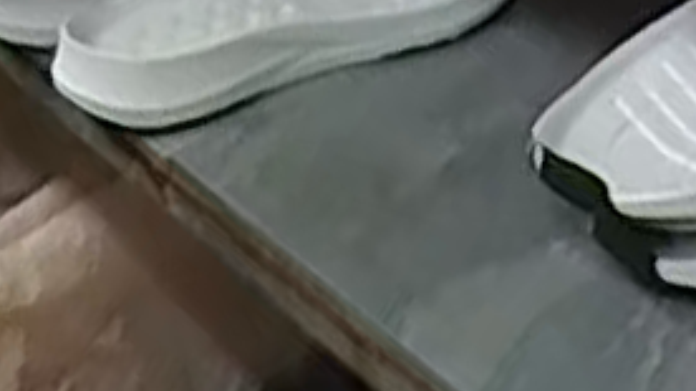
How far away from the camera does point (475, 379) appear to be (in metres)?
0.643

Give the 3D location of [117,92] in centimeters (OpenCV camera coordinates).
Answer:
(-11.6, -5.2, 81.2)

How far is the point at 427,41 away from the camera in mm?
849

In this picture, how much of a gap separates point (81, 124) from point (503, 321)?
0.980 feet

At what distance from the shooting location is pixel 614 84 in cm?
67.6

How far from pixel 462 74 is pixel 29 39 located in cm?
24.3

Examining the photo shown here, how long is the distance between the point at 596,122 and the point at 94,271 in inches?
34.79

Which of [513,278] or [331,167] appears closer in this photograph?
[513,278]

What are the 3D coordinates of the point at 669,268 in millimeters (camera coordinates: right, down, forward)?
(129, 29, 642)

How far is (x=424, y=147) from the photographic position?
30.63 inches

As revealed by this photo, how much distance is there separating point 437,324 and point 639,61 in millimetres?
142

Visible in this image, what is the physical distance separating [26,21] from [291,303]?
271mm

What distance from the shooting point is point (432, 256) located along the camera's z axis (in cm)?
71.0

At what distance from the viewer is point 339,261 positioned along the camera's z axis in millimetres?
709

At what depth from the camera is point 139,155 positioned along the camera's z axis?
819 millimetres

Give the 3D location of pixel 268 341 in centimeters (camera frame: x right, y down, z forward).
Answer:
(-8.1, 14.9, 164.1)

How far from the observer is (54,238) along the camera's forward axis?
4.746ft

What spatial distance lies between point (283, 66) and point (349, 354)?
0.607 feet

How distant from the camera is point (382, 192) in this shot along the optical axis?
0.748 meters
